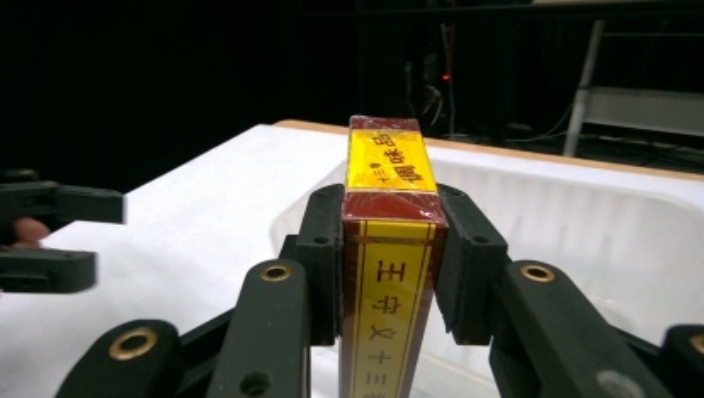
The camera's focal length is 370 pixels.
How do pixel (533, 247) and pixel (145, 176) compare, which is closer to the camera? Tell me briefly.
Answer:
Pixel (533, 247).
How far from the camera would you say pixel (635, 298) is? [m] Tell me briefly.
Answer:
0.246 m from the camera.
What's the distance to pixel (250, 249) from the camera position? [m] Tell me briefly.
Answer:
About 0.378 m.
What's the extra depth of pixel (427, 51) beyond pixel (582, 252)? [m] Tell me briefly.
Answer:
1.642 m, approximately.
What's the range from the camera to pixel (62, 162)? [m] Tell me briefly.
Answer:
Pixel (62, 162) sits about 1.051 m away.
